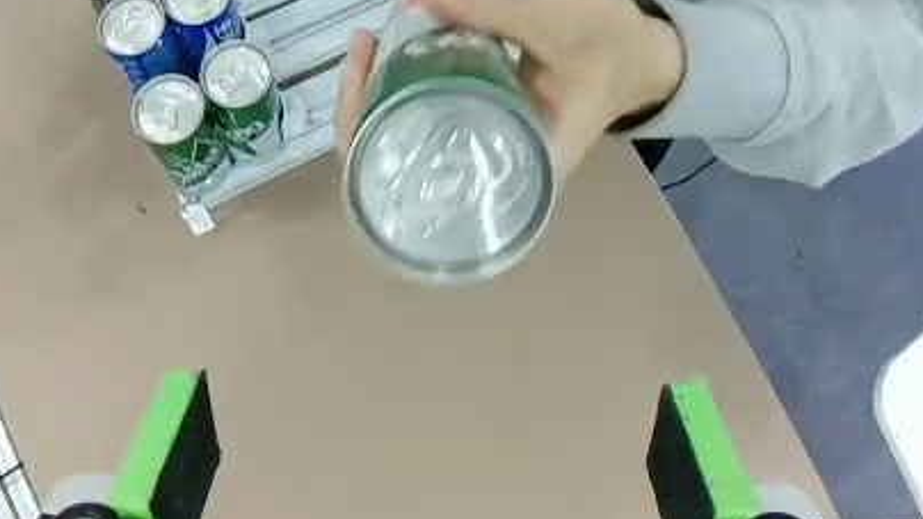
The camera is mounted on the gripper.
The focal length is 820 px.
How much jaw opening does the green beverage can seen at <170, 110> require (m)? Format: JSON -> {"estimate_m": 0.047}
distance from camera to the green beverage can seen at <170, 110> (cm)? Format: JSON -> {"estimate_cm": 55.6}
